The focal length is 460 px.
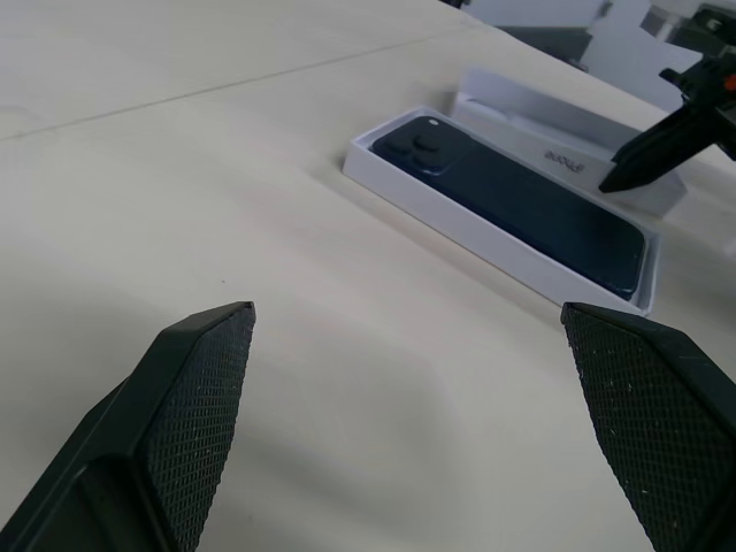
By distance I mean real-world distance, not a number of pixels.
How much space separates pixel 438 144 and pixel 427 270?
8.2cm

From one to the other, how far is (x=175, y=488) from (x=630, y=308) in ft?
0.696

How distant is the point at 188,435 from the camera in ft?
0.220

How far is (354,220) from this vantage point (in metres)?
0.241

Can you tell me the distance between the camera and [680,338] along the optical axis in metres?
0.072

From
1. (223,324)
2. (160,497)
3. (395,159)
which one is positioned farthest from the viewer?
(395,159)

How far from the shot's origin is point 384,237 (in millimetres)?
237

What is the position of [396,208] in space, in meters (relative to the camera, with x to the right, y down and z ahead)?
(0.016, -0.039, 0.258)

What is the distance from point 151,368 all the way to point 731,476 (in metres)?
0.079

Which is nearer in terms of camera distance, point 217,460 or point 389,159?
point 217,460

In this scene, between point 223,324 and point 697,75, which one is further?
point 697,75

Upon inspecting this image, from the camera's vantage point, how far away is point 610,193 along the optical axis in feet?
1.078

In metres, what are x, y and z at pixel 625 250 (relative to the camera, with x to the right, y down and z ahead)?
(0.142, -0.015, 0.247)

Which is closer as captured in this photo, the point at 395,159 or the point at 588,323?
the point at 588,323

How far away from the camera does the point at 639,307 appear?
220mm

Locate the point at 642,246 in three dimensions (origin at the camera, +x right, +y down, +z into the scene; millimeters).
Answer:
(157, -18, 256)

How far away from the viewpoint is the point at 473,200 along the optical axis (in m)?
0.234

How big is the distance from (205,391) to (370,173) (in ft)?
0.647

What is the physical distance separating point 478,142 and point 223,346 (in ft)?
0.806

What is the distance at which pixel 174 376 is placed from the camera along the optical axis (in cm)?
6.5

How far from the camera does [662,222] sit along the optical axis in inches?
13.60

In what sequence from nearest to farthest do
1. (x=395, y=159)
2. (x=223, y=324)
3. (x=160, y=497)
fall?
(x=160, y=497), (x=223, y=324), (x=395, y=159)

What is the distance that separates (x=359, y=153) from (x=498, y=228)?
85mm
